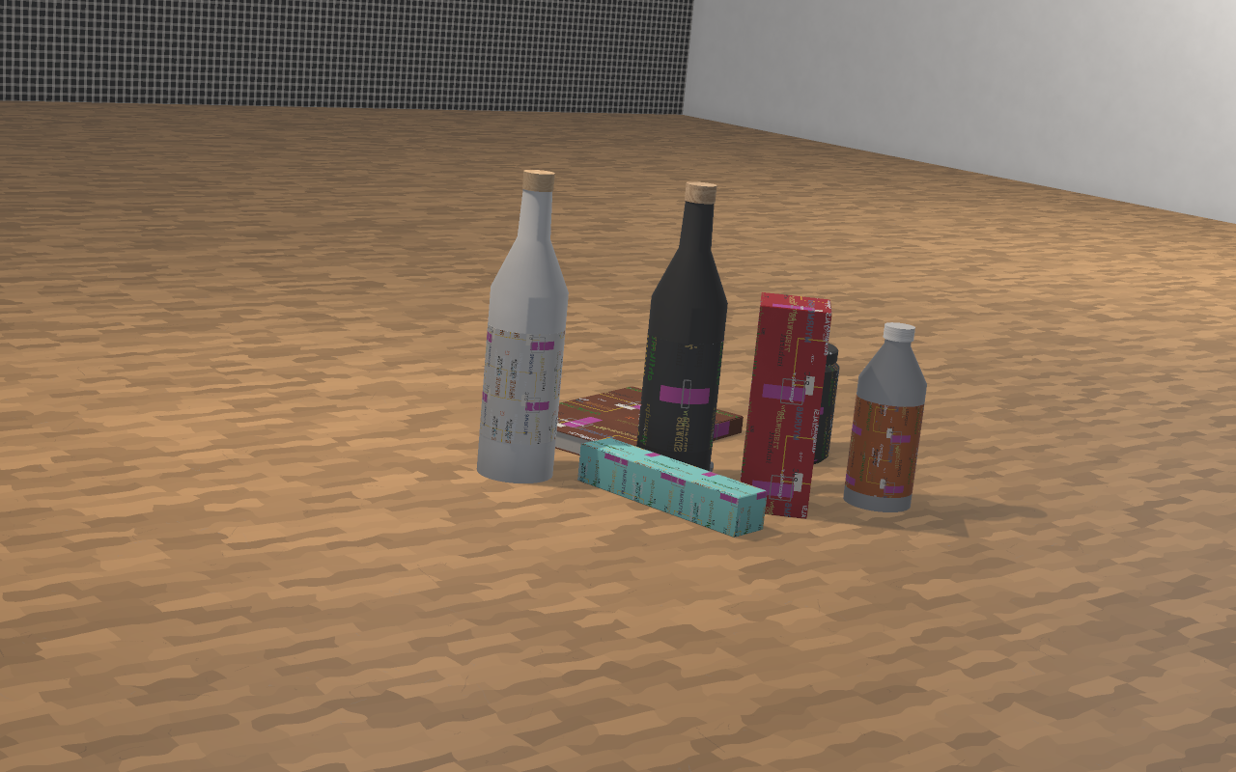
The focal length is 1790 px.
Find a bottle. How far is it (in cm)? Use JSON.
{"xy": [686, 343], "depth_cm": 173.5}
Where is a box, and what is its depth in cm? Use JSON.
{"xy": [673, 486], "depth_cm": 168.8}
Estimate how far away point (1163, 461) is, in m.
2.06
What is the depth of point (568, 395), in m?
2.11
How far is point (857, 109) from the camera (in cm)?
533.0
